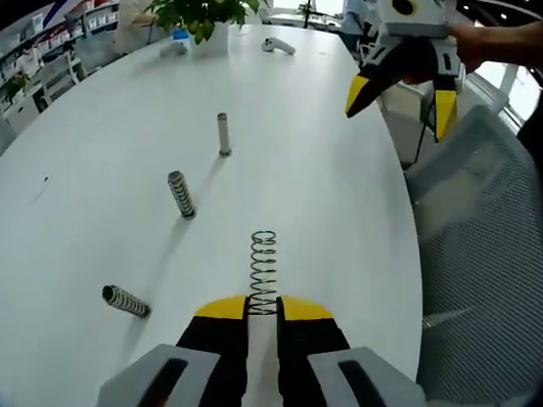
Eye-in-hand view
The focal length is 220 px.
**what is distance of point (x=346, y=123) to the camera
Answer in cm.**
34.5 cm.

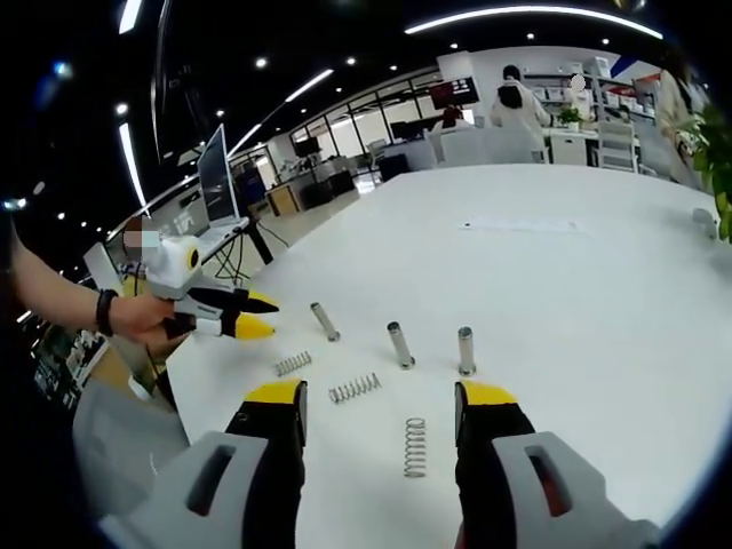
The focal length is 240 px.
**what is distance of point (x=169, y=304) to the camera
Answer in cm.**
21.2 cm.

